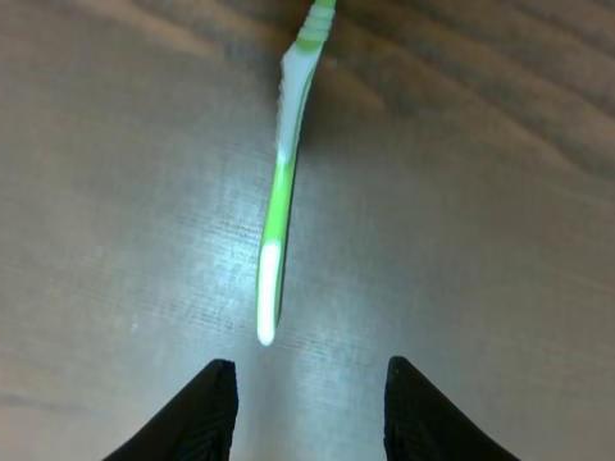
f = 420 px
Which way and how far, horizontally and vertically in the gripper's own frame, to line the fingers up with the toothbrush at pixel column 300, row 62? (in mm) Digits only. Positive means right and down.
[1, -62]
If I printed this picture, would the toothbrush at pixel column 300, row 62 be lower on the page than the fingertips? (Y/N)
N
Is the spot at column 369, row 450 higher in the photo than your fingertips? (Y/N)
N
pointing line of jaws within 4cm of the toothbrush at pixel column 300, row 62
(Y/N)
N
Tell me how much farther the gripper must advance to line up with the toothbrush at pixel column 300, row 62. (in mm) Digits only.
75
